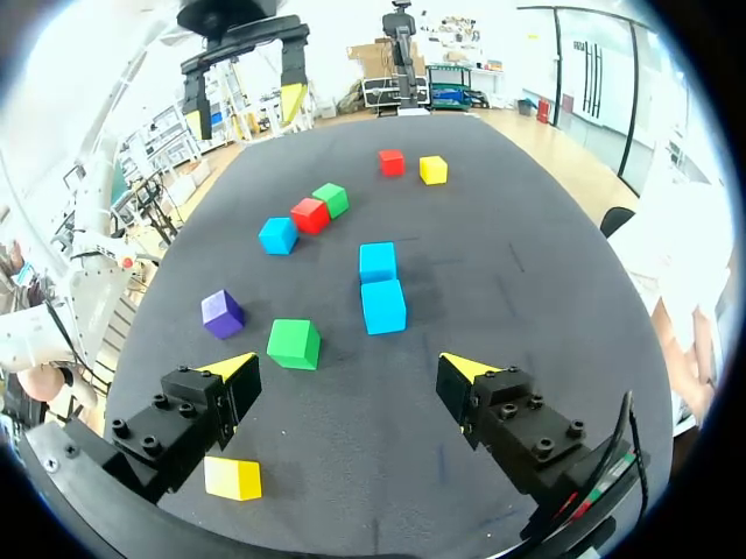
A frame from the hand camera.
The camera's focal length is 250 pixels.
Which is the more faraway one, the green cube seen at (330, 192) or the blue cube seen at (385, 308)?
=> Looks like the green cube.
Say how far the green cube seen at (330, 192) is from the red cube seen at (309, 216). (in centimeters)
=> Estimated: 5 centimeters.
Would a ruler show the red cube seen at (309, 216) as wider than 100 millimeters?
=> No.
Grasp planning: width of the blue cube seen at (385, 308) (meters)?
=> Just about 0.03 meters.
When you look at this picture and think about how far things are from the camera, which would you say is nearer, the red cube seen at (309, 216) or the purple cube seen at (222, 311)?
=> Going with the purple cube.
